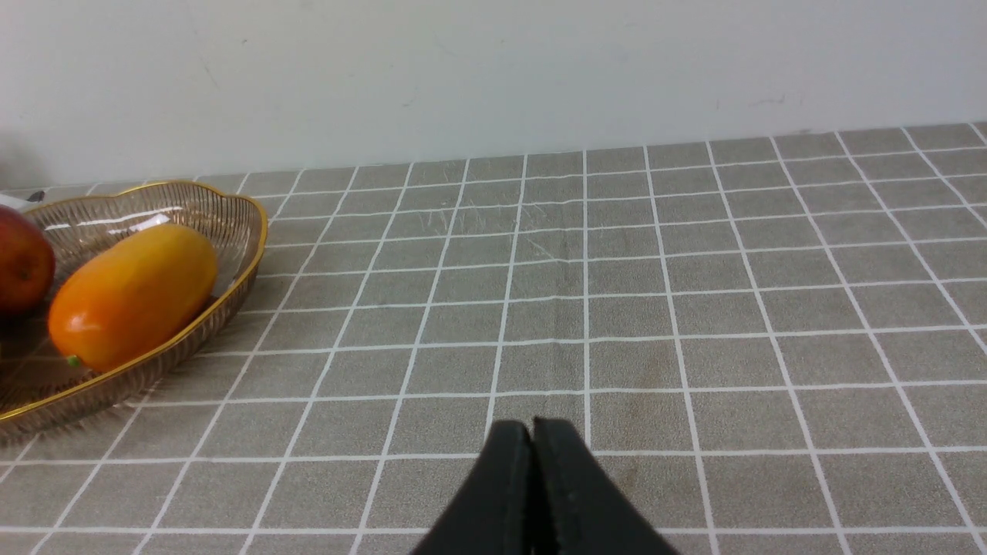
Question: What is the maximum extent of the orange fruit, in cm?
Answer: about 10.7 cm

